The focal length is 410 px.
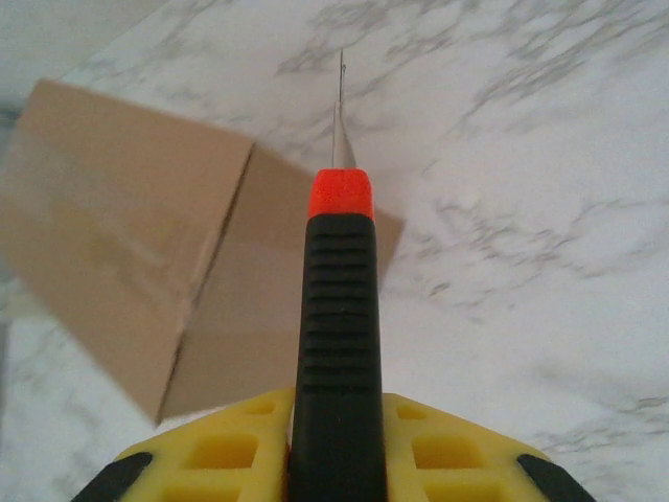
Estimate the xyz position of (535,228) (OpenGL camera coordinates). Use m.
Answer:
(0.128, 0.016, -0.261)

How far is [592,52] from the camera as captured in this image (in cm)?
25.5

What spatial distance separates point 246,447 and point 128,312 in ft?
0.49

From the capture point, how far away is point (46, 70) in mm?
632

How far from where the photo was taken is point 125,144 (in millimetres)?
217

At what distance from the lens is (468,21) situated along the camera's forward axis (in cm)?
30.0

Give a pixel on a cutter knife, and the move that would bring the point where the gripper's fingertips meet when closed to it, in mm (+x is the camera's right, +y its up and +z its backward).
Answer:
[337, 315], offset (0, 26, 23)

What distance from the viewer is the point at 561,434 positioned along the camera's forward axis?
0.24 m

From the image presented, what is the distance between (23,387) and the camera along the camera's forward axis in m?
0.59

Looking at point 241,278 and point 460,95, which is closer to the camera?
point 241,278

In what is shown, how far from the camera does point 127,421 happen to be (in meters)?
0.45

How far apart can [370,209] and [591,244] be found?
0.22 m

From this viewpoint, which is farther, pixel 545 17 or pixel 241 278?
pixel 545 17

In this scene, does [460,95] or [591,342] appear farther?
[460,95]

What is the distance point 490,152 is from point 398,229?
3.26 inches

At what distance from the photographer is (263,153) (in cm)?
17.4

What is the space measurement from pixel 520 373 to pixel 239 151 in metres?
0.21

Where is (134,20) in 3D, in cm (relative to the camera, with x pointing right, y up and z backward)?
(-26.4, 30.9, -53.8)

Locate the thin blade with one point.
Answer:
(342, 116)
